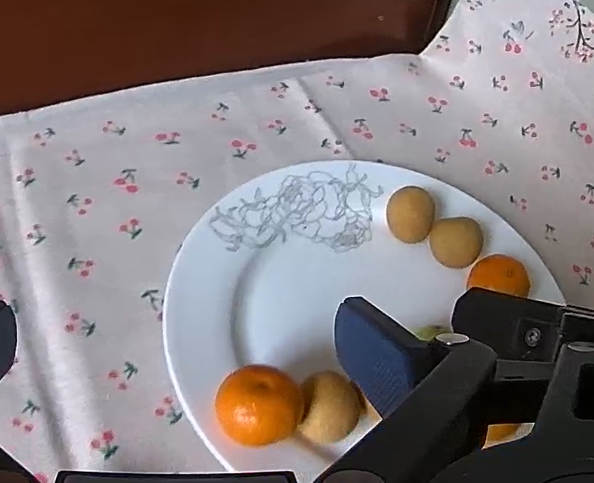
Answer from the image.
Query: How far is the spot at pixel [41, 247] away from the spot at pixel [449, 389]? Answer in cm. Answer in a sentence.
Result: The real-world distance between the spot at pixel [41, 247] and the spot at pixel [449, 389] is approximately 24.0 centimeters.
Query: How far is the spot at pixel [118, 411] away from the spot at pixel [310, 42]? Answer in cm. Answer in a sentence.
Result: The real-world distance between the spot at pixel [118, 411] and the spot at pixel [310, 42] is approximately 27.6 centimeters.
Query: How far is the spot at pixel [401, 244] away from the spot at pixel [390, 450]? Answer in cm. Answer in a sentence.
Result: The real-world distance between the spot at pixel [401, 244] and the spot at pixel [390, 450] is approximately 25.1 centimeters.
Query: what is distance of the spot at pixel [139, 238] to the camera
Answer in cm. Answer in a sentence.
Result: The spot at pixel [139, 238] lies at roughly 29.5 centimeters from the camera.
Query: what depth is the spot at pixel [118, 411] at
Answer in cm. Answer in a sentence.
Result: The distance from the camera to the spot at pixel [118, 411] is 23.7 centimeters.
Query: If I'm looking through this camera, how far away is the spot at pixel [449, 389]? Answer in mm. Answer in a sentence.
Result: Looking through the camera, the spot at pixel [449, 389] is about 90 millimeters away.
